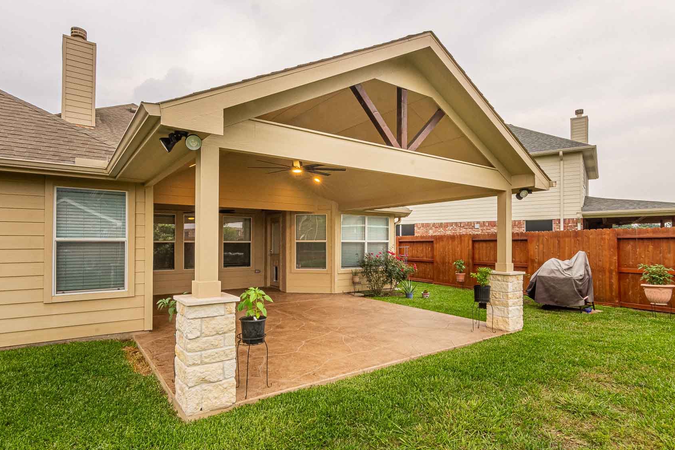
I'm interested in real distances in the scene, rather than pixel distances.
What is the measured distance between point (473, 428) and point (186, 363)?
2.36 metres

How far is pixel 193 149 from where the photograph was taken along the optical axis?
9.21 feet

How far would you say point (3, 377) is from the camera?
11.4 feet

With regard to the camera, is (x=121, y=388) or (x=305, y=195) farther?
(x=305, y=195)

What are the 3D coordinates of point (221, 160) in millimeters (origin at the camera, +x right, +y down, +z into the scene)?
(-2359, -1323, 6892)

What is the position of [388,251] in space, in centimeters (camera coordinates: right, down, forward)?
(156, 80, 1030)

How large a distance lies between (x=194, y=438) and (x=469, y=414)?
2202 millimetres

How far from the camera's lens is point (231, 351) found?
293 cm

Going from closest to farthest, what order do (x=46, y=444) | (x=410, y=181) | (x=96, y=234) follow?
1. (x=46, y=444)
2. (x=96, y=234)
3. (x=410, y=181)

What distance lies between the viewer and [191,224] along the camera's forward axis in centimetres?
873

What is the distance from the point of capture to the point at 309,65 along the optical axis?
3360 millimetres

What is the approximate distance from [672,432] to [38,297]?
6945 mm

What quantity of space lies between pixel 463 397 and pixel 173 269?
25.2ft

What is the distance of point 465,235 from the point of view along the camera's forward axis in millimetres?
10422

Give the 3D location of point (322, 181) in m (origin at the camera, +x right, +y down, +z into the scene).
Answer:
(-0.37, -1.06, 8.16)

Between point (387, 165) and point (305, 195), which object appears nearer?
point (387, 165)

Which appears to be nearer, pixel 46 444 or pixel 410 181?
pixel 46 444

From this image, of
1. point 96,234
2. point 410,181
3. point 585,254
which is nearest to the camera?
point 96,234

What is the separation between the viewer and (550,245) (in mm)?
8622

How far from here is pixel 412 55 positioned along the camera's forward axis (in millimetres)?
4326

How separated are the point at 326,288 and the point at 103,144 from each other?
5.87 metres

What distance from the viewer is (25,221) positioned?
450 centimetres

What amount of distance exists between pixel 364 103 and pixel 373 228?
6387 millimetres
